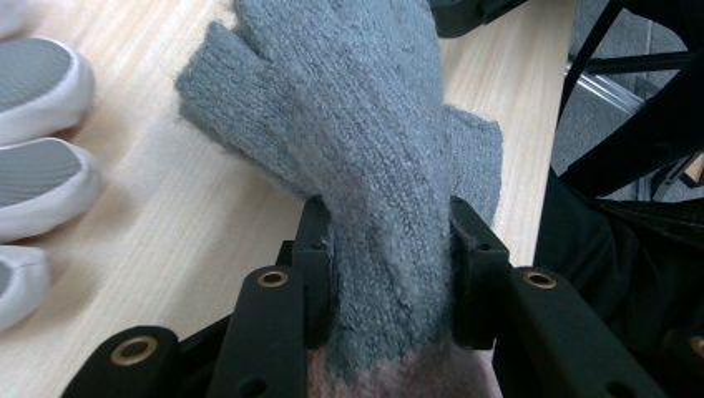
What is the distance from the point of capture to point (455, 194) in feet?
0.380

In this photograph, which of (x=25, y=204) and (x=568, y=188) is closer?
(x=25, y=204)

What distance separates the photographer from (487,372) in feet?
0.276

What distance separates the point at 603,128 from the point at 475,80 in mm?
1387

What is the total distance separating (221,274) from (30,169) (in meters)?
0.065

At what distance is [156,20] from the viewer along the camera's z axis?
0.510ft

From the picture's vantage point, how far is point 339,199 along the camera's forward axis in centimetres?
8.6

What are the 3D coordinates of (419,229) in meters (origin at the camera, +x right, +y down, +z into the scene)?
(0.015, 0.007, 0.082)

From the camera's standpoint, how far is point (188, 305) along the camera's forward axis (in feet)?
0.418

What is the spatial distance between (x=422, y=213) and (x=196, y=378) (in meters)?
0.055

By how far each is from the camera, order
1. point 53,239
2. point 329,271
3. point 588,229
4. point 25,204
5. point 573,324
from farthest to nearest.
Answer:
point 588,229
point 53,239
point 25,204
point 329,271
point 573,324

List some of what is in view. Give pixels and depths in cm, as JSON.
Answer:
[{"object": "pale wooden table", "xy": [166, 224], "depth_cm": 13.3}, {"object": "grey knitted wool glove", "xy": [347, 141], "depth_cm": 8.1}]

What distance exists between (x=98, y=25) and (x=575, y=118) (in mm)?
1438

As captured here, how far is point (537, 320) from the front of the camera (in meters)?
0.060

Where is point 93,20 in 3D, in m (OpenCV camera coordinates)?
(-0.107, -0.074, 0.148)

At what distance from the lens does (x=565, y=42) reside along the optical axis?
22.6 centimetres

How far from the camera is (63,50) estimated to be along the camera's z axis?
111mm

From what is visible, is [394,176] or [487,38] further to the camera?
[487,38]
